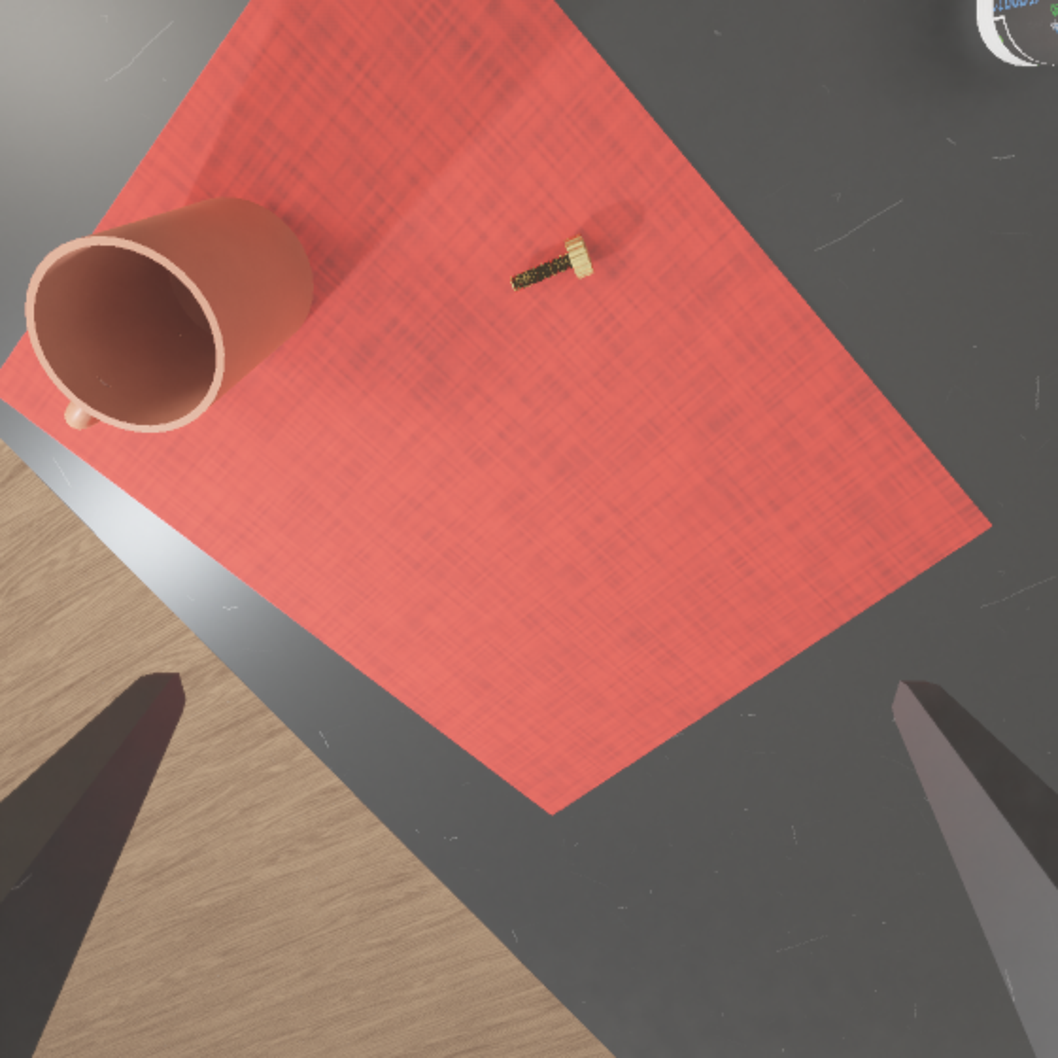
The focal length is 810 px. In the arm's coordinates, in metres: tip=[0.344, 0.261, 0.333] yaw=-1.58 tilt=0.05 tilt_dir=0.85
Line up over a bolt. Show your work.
Bolt: at (558, 265)
Spot straight below the gripper: (567, 259)
Gap right in the image ≈ -0.004 m
Gap up in the image ≈ -0.003 m
Image right, in the arm's axes = (cos(yaw), sin(yaw)) = (cos(-1.58), sin(-1.58)) = (-0.009, -1.000)
Image up, in the arm's axes = (-sin(yaw), cos(yaw)) = (1.000, -0.009)
Move = gap right × image right + gap up × image up = -0.004 × (-0.009, -1.000) + (-0.003) × (1.000, -0.009) = (-0.003, 0.004) m
New position = tip + move = (0.344, 0.261) + (-0.003, 0.004) = (0.341, 0.265) m
Length of the move = √((-0.003)² + 0.004²) = 0.005 m
Lined up before moving (within 0.02 m)? 0.005 < 0.02, so yes
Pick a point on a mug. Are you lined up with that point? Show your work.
Mug: at (153, 324)
Spot straight below the gripper: (567, 259)
Gap right in the image ≈ -0.193 m
Gap up in the image ≈ -0.027 m
Image right, in the arm's axes = (cos(yaw), sin(yaw)) = (cos(-1.58), sin(-1.58)) = (-0.009, -1.000)
Image up, in the arm's axes = (-sin(yaw), cos(yaw)) = (1.000, -0.009)
Move = gap right × image right + gap up × image up = -0.193 × (-0.009, -1.000) + (-0.027) × (1.000, -0.009) = (-0.025, 0.193) m
New position = tip + move = (0.344, 0.261) + (-0.025, 0.193) = (0.319, 0.454) m
Length of the move = √((-0.025)² + 0.193²) = 0.195 m
Lined up (within 0.02 m)? 0.195 ≥ 0.02, so no
